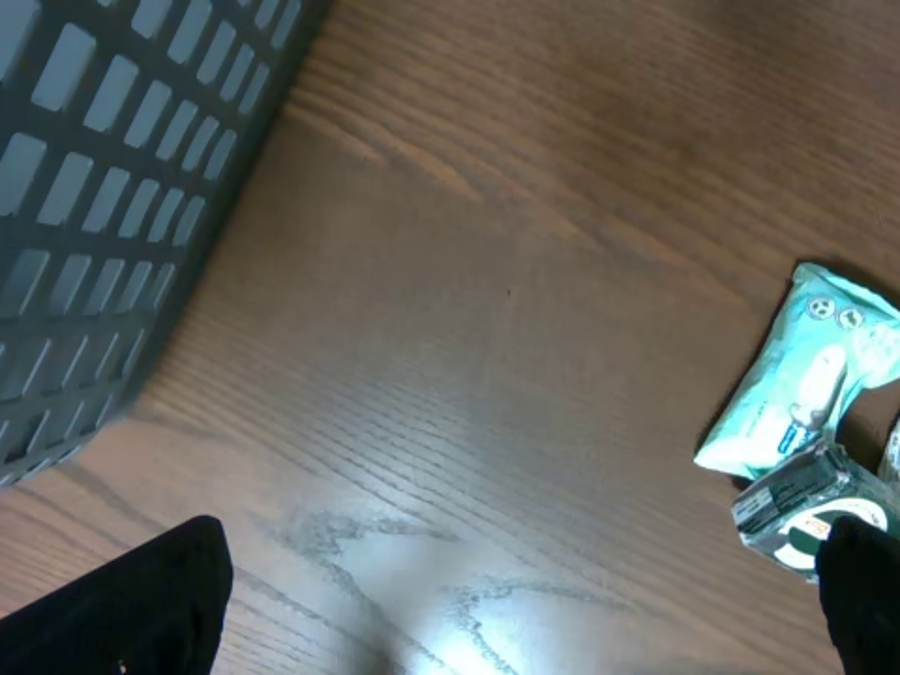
**Before grasping the grey basket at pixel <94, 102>, what lateral and vertical alignment move is needed?**
left 14.0 cm, then up 5.5 cm

**Relative to my gripper, is the teal packet at pixel <844, 345> on the left or the right?**
right

**Please estimate how far the teal packet at pixel <844, 345> lies ahead of the gripper tips along its pointing axis.**
approx. 20.7 cm

**If the gripper moves 21 cm in the direction it points, is it still short of the grey basket, or not? (yes/no)**
no

